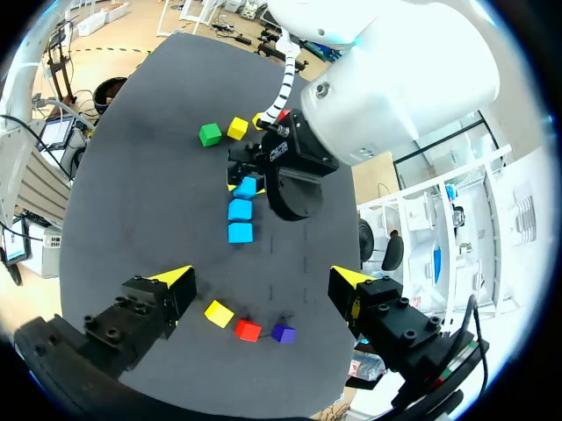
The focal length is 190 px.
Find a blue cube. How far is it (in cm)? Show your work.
Pixel: (239, 230)
Opposite edges: (228, 233), (252, 233)
Span in the image = 252 − 228 = 24 px
Physical span ≈ 3.8 cm
Depth = focal length × physical span ÷ span in the image = 190 × 3.8 ÷ 24 = 30.1 cm
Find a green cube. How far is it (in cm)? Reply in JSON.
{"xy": [209, 135], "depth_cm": 30.2}
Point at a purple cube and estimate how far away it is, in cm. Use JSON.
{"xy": [284, 333], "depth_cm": 27.2}
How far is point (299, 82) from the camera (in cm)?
56.3
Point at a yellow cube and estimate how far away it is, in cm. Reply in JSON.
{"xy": [217, 313], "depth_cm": 23.1}
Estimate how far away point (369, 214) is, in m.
1.551
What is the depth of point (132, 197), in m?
0.237
